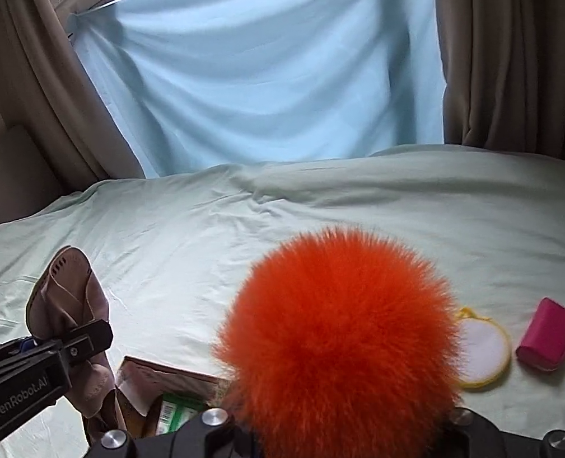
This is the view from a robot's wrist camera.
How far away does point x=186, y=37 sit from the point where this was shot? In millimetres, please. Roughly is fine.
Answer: 954 mm
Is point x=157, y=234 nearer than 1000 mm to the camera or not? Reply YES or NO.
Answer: YES
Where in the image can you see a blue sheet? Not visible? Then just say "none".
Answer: x=266, y=73
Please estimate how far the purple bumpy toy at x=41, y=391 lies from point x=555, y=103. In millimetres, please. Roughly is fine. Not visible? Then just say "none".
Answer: none
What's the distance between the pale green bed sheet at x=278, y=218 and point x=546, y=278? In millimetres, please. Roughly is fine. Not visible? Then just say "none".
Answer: 533 mm
